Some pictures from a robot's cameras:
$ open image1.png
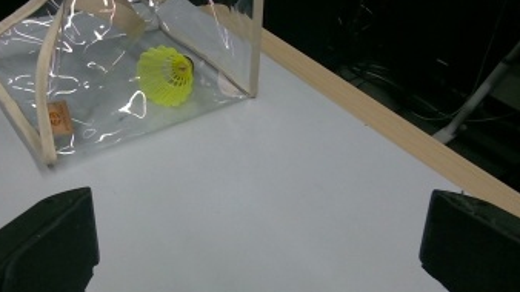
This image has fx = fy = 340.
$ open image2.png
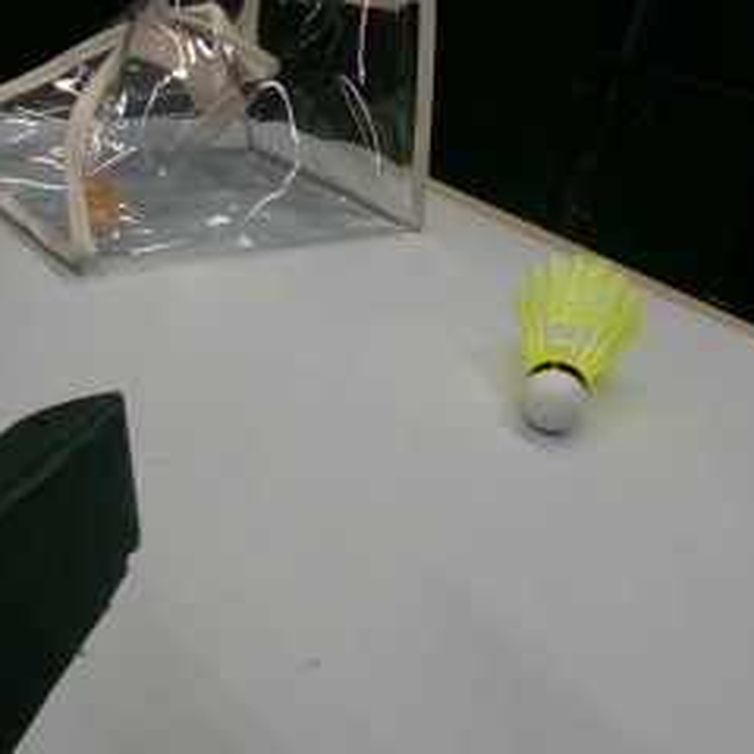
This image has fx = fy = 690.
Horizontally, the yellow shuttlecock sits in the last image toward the right.
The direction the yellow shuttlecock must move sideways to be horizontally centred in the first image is right.
